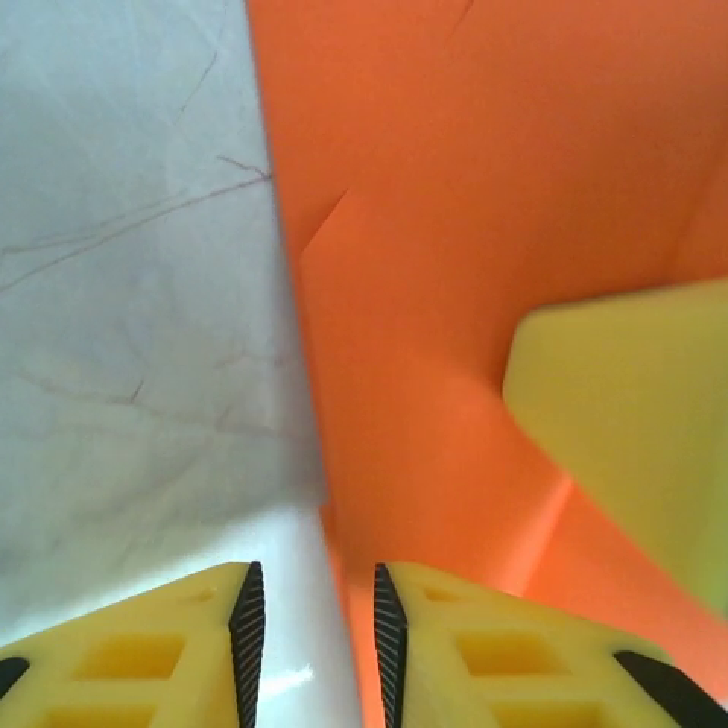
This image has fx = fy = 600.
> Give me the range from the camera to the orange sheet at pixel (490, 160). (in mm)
99 mm from the camera.
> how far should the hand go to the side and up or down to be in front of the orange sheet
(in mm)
Go 29 mm right and 60 mm up.
